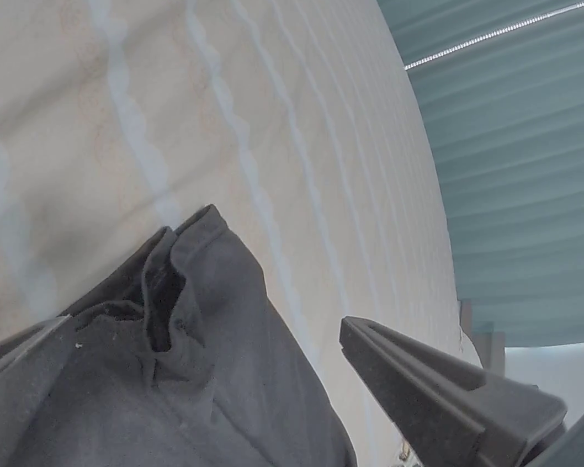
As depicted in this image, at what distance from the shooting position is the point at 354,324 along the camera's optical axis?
0.325ft

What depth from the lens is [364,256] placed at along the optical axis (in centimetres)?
36.9

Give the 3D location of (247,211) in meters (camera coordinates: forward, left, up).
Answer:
(0.200, 0.031, 0.015)

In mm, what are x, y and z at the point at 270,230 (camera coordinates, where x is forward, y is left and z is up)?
(219, 16, 2)

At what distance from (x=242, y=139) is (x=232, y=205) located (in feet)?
0.168

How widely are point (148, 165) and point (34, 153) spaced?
6.0 cm

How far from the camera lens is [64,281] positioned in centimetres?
10.0

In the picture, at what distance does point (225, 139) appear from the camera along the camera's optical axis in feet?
0.607

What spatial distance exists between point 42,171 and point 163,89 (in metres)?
0.089

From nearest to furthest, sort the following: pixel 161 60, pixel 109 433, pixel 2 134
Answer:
pixel 2 134 → pixel 109 433 → pixel 161 60

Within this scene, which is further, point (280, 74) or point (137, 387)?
point (280, 74)

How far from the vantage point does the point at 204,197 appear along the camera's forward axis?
168 millimetres

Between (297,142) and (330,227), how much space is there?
9.3cm

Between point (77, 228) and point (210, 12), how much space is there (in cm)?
19.9

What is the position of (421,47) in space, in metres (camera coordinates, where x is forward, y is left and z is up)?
(1.173, -0.659, 0.819)

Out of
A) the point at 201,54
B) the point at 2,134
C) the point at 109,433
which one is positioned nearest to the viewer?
the point at 2,134

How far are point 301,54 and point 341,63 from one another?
13.6 cm

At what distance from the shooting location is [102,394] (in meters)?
0.105

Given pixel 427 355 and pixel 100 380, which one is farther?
pixel 100 380

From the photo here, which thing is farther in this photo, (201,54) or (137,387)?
(201,54)

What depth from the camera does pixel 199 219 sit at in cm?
16.1

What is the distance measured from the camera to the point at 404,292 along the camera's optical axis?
0.523m

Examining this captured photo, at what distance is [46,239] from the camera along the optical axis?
0.093m
